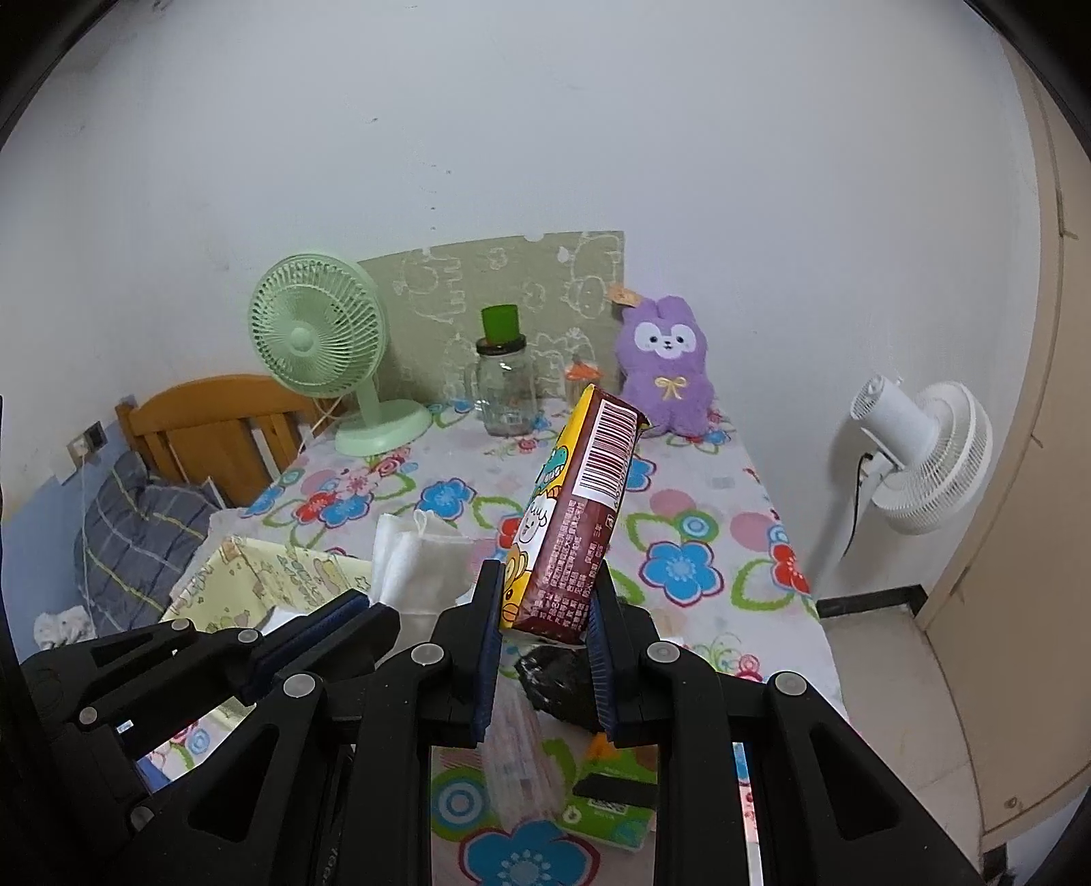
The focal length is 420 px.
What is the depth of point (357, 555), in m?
0.425
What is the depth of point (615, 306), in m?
0.631
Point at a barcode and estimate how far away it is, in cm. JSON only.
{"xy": [604, 469], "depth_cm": 11.1}
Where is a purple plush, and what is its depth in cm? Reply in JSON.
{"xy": [661, 345], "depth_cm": 55.9}
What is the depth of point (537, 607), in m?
0.098
